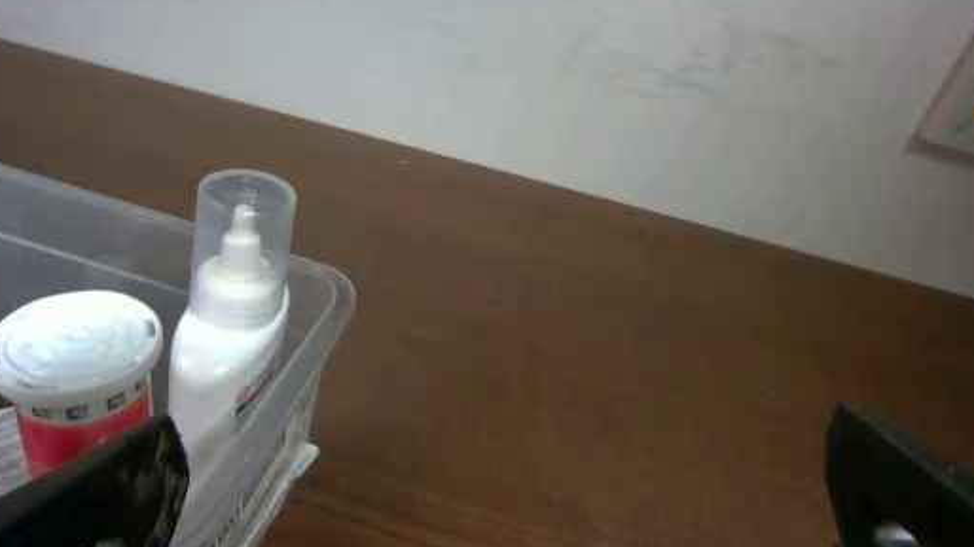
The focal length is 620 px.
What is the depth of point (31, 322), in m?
0.134
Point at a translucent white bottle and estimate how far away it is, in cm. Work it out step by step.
Pixel: (232, 322)
Edges: (173, 345), (278, 363)
Apparent size = √((278 - 173)² + (363 - 345)²) = 107 px
Actual size ≈ 3.3 cm
Depth = focal length × actual size / apparent size = 620 × 3.3 / 107 = 19.1 cm
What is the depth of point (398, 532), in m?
0.265
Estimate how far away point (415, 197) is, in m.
0.536
